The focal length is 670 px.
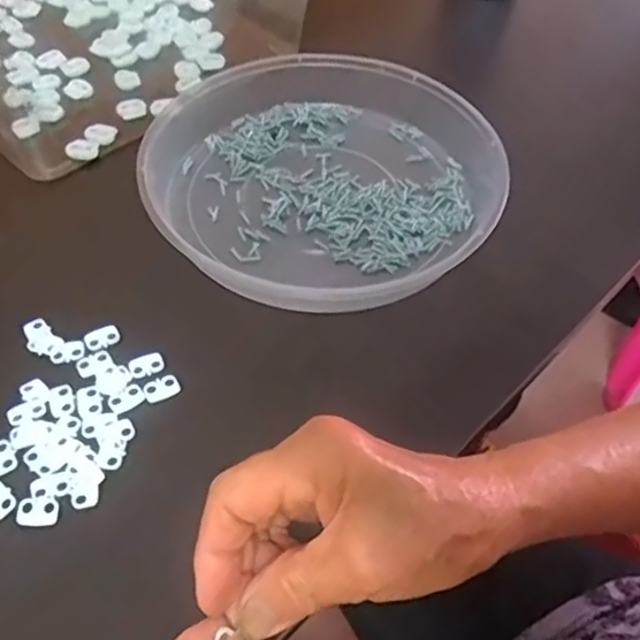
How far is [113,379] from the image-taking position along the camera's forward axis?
0.369 metres

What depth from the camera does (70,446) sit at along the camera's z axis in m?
0.343

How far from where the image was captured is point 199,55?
0.569 m

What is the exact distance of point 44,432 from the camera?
1.136ft

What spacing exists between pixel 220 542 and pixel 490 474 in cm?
10.6

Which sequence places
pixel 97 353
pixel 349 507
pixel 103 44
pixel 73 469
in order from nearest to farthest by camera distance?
pixel 349 507 → pixel 73 469 → pixel 97 353 → pixel 103 44

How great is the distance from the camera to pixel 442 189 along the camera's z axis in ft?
1.558

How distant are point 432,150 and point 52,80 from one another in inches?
12.08

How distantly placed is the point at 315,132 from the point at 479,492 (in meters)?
0.341

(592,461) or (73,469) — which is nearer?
(592,461)

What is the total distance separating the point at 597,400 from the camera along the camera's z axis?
4.025ft

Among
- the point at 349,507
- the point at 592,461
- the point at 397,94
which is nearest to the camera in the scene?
the point at 349,507

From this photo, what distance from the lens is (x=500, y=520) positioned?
0.806ft

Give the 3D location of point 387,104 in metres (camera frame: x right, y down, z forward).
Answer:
(0.053, -0.171, 0.533)

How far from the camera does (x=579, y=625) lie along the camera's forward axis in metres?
0.432

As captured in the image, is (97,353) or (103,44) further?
(103,44)

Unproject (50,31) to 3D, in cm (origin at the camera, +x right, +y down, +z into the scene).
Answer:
(-23.8, -25.5, 59.5)

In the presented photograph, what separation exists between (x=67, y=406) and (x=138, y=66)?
333 millimetres

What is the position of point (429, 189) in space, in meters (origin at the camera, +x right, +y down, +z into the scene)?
(0.078, -0.092, 0.476)

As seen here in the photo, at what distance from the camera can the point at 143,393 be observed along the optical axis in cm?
36.7

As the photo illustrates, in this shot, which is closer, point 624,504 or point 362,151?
point 624,504

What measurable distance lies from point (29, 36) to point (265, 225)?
0.322m

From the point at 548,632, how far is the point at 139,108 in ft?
1.545
